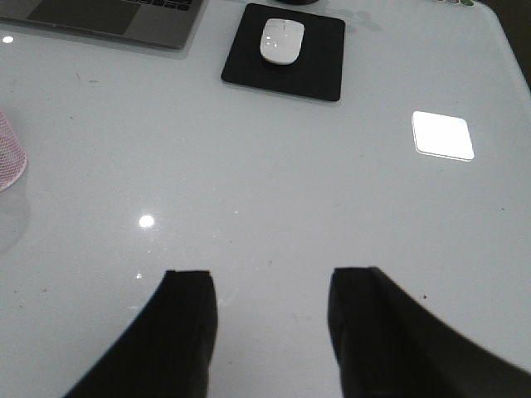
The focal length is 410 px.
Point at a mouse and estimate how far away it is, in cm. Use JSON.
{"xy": [281, 39], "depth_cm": 58.5}
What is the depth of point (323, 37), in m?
0.638
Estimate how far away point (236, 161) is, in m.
0.470
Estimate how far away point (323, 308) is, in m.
0.376
